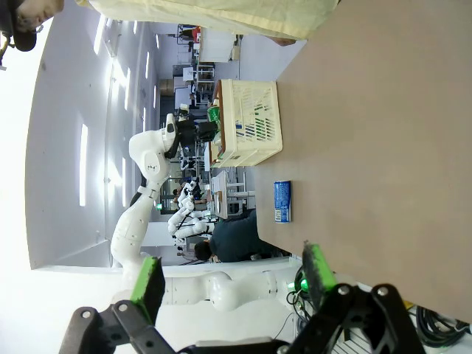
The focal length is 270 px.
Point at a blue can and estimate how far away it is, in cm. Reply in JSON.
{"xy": [282, 187], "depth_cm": 81.1}
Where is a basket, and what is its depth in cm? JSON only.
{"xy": [253, 133], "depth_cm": 85.7}
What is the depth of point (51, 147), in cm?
220.6
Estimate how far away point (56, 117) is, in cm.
228.8
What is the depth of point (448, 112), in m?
0.268
